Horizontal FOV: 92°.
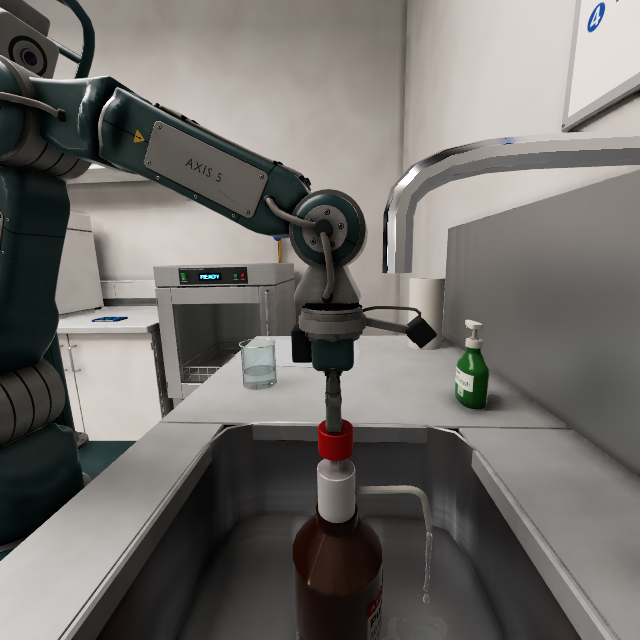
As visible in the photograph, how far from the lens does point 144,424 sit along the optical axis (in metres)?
1.626

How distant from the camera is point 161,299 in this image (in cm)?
151.4

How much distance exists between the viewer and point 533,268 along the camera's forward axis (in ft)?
2.038

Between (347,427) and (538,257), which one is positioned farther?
(538,257)

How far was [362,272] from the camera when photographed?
2.107 m

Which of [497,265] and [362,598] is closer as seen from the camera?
[362,598]

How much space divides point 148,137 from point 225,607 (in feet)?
1.987

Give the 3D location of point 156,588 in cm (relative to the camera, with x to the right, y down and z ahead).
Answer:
(-19.5, 32.1, 36.5)

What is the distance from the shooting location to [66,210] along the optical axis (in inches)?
14.92

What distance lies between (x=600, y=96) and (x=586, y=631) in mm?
659

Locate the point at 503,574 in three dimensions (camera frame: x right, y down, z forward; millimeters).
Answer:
(239, 331, 397)

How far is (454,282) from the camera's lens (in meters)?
1.055

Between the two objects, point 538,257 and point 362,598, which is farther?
point 538,257

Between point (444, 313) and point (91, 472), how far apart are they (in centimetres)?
111.3

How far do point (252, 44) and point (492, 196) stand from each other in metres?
1.961

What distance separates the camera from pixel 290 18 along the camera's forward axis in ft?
6.082

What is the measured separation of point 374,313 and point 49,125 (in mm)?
1968

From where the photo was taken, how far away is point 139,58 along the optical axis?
76.83 inches

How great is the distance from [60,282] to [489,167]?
2317 mm

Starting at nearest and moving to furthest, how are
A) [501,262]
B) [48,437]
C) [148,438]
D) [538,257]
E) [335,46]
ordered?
[48,437]
[148,438]
[538,257]
[501,262]
[335,46]

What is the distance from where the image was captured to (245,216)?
28.8cm

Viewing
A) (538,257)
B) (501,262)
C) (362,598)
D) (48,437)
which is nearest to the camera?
(362,598)

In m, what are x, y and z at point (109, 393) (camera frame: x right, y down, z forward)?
(-1.107, 0.386, 1.606)
